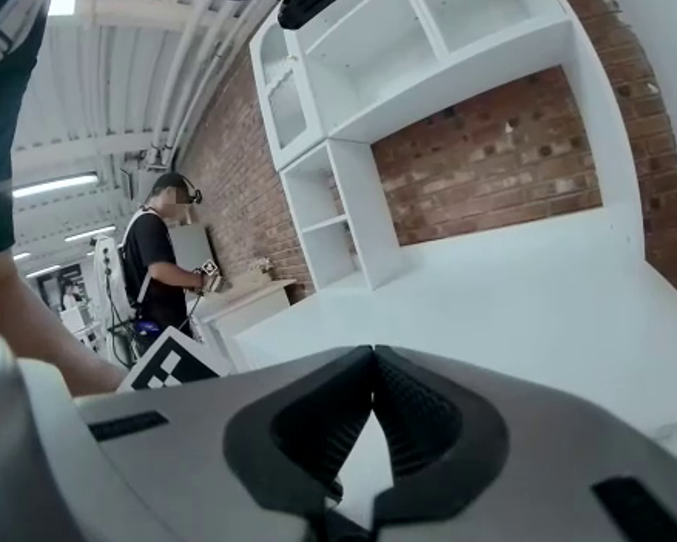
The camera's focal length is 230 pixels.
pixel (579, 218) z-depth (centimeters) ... 43
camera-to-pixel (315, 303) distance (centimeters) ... 82
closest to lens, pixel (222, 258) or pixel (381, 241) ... pixel (381, 241)
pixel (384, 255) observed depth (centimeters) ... 80
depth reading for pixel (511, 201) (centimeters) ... 61
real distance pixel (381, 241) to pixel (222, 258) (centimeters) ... 235
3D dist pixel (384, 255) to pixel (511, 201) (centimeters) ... 47
